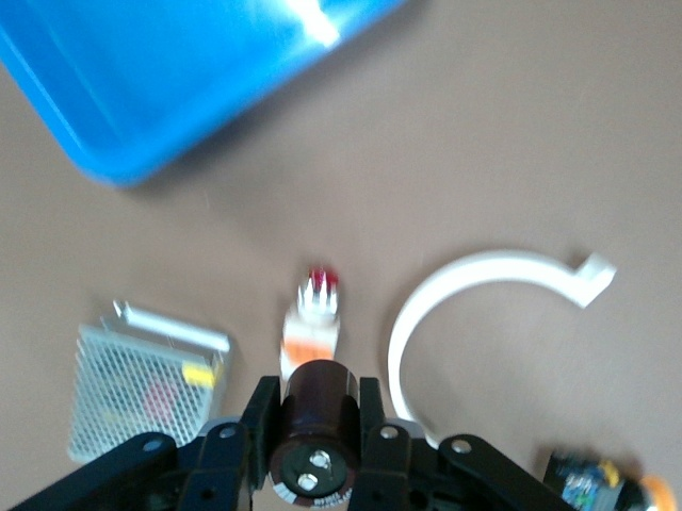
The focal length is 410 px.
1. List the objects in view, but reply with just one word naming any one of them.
Tray
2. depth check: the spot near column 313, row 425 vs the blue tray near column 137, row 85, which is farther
The blue tray.
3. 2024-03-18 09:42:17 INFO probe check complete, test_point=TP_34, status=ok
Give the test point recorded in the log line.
TP_34
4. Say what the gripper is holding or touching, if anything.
The gripper is holding a dark cylindrical object between its black fingers.
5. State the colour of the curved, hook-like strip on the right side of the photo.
The curved strip is white.
